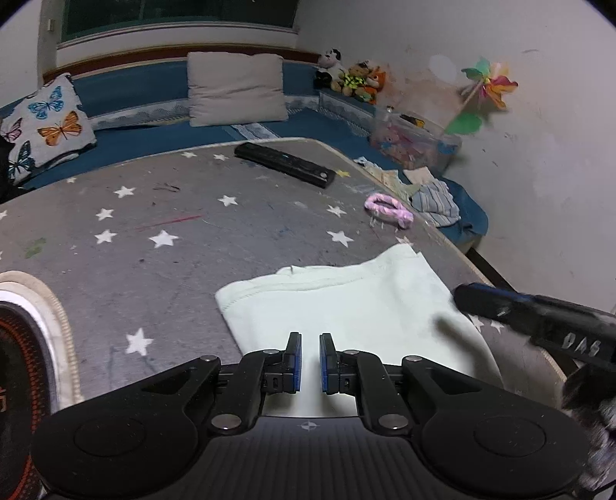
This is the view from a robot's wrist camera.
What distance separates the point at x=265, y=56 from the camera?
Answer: about 139.0 cm
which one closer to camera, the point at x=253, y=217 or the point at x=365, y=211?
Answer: the point at x=253, y=217
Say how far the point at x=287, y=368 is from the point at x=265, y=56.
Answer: about 189.4 cm
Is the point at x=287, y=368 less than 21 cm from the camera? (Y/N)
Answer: Y
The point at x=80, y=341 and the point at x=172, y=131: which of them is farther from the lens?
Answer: the point at x=172, y=131
